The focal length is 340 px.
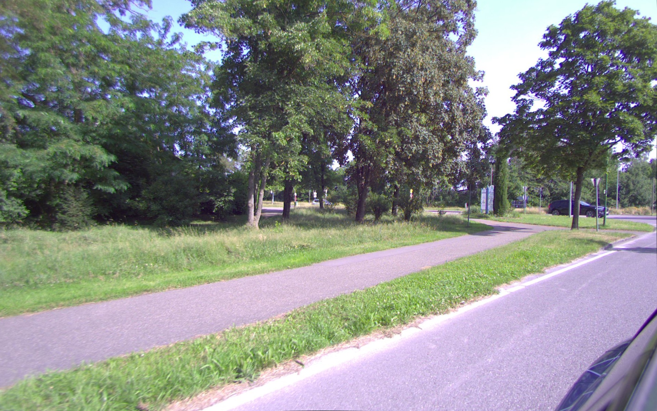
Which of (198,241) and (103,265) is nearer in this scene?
(103,265)

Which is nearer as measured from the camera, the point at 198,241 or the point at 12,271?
the point at 12,271

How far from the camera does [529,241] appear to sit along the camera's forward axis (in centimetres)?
1200

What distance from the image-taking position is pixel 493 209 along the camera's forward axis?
101 feet

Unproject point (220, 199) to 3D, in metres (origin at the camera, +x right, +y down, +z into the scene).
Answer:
(-6.00, -0.11, 19.67)

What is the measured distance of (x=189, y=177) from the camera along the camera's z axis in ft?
67.0

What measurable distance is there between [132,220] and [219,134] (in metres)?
7.10

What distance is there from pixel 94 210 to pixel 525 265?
670 inches

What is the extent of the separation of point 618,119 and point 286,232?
1413 cm

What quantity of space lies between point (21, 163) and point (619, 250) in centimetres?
2078

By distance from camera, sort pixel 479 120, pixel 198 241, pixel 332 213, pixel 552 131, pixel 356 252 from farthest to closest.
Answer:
pixel 332 213 > pixel 479 120 > pixel 552 131 > pixel 356 252 > pixel 198 241

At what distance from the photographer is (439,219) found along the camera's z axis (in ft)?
67.9

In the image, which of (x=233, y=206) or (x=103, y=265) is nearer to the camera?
(x=103, y=265)

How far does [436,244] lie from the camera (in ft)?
39.3

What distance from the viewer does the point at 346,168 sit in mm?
20043

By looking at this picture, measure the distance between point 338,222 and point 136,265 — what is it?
42.2 ft

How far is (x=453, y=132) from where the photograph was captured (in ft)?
48.5

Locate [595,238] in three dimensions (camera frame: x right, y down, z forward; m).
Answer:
(9.99, 1.29, 12.49)

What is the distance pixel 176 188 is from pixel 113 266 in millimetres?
10715

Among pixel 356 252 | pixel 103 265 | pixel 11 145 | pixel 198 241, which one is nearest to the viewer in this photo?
pixel 103 265

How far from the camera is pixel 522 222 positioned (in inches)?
969

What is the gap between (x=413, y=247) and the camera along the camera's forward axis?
11.0 m

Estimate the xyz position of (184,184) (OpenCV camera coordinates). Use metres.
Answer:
(-6.84, -0.80, 16.60)
